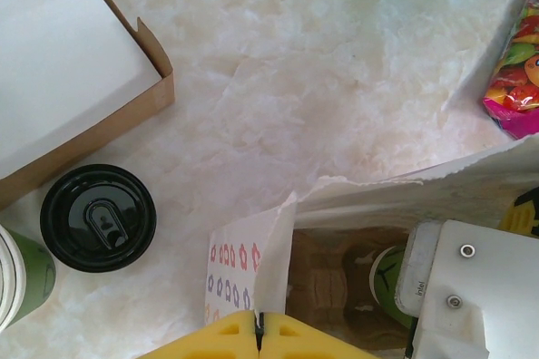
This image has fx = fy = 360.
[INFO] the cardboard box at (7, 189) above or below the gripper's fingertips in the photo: above
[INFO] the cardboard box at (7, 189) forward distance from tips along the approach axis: 0.188 metres
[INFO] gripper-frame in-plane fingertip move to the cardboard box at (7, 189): 0.202 metres left; 0.044 metres down
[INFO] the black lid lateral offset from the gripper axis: 0.140 metres left
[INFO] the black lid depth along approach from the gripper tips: 0.203 metres
